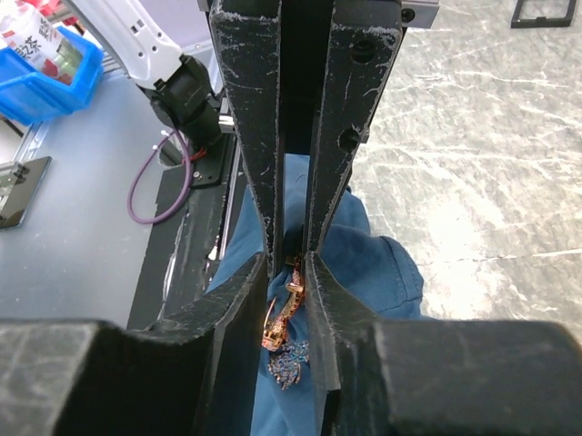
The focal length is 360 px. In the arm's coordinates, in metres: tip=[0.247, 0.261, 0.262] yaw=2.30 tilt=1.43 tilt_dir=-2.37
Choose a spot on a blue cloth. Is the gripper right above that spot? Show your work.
Blue cloth: pixel (373, 267)
Where the gripper would land: (294, 271)
Error right in the image ~ 0.032 m
Error up in the image ~ 0.005 m
Image right, in the arm's axes = (cos(yaw), sin(yaw)) = (cos(2.30), sin(2.30)) = (-0.666, 0.746)
Image up, in the arm's axes = (-sin(yaw), cos(yaw)) = (-0.746, -0.666)
Move = error right * image right + error up * image up = 0.032 * (-0.666, 0.746) + 0.005 * (-0.746, -0.666) = (-0.025, 0.021) m
Goal = tip + move = (0.247, 0.261) + (-0.025, 0.021) = (0.222, 0.282) m
Distance to move = sqrt((-0.025)**2 + 0.021**2) = 0.033 m
Lined up (within 0.02 m)? 0.033 >= 0.02, so no
